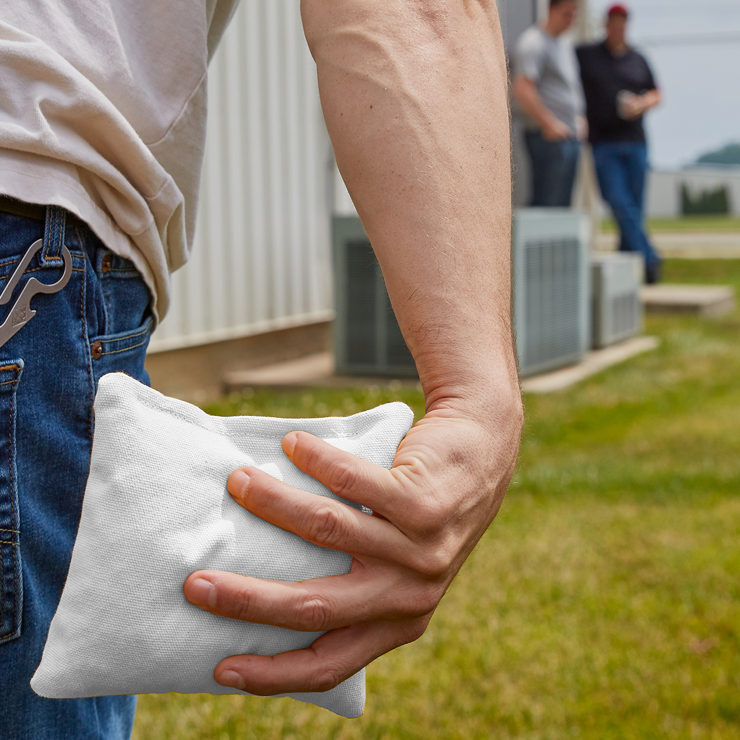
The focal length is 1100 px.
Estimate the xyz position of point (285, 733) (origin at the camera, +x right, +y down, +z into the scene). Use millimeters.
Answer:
(-189, 813, 2464)

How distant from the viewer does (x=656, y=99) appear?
856 cm

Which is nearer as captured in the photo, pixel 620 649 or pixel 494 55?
pixel 494 55

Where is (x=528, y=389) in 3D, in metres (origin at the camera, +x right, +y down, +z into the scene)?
(0.86, 0.10, 5.94)

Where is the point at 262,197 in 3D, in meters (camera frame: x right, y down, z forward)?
(-0.60, -0.97, 6.19)

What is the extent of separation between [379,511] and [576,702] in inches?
78.3

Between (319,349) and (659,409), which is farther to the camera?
(319,349)

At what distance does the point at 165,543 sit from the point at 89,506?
0.06m

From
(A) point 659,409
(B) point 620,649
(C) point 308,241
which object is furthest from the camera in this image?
(C) point 308,241

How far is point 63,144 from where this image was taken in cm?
79

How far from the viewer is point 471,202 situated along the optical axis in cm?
82

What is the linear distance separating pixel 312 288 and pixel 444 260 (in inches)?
236

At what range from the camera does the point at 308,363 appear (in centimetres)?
650

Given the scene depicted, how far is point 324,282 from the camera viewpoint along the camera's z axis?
687 centimetres

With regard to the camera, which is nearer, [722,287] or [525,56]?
[525,56]

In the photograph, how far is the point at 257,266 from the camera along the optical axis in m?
6.23

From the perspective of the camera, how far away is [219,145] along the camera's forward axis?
5.80 meters

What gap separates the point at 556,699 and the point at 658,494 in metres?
1.73

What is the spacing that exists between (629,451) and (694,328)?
4.13 meters

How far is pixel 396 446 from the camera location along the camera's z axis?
75 cm

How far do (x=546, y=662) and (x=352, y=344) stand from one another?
3.51 meters

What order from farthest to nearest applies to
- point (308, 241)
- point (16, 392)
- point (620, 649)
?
point (308, 241) > point (620, 649) > point (16, 392)

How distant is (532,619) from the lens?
301cm
